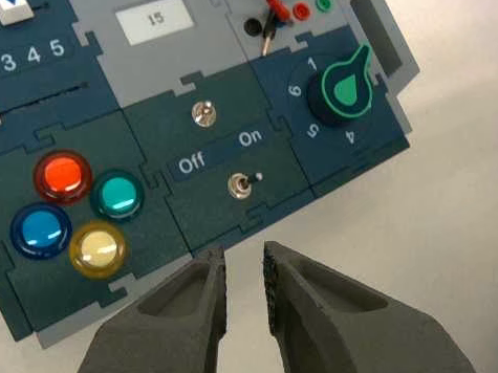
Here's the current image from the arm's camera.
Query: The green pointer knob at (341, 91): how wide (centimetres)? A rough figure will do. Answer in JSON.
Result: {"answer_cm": 5}
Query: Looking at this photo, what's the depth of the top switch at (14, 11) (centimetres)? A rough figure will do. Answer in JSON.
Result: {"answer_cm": 27}
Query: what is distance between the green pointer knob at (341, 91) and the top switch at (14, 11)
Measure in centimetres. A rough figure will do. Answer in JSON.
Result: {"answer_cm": 22}
